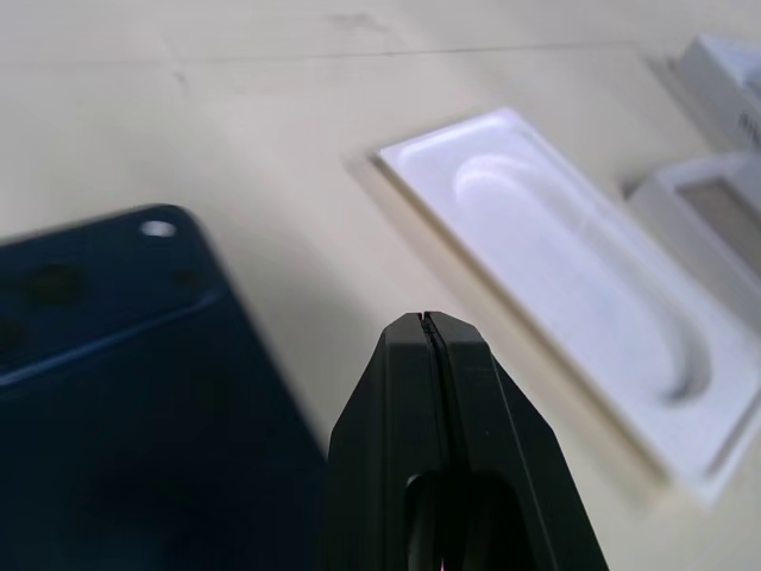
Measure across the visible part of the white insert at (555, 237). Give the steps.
Physical size ≈ 18.2 cm
Edges: (451, 127), (747, 442)
Size in the image = √((747 − 451)² + (442 − 127)²) = 432 px
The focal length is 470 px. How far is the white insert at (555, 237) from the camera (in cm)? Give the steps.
Depth = focal length × physical size / size in the image = 470 × 18.2 / 432 = 19.8 cm
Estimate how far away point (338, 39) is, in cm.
24.8
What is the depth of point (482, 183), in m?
0.216
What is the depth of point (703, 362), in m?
0.195
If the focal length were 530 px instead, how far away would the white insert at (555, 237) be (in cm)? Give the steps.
Depth = focal length × physical size / size in the image = 530 × 18.2 / 432 = 22.3 cm
